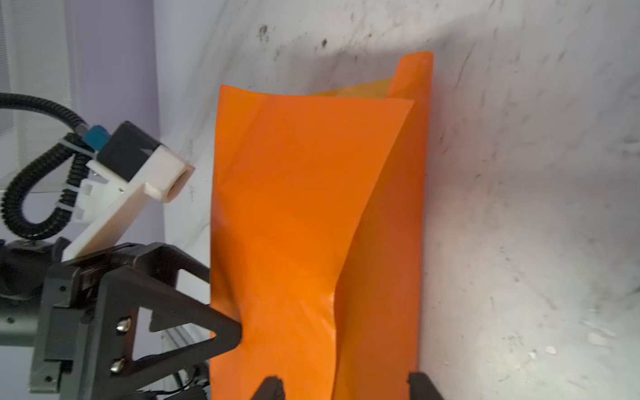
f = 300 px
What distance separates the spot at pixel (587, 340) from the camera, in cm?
11.8 cm from the camera.

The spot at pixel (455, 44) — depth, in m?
About 0.161 m from the camera.

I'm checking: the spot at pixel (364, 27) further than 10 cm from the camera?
Yes.

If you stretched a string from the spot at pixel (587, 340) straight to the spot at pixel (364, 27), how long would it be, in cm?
My estimate is 20.5 cm.

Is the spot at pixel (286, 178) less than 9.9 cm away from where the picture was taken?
No.

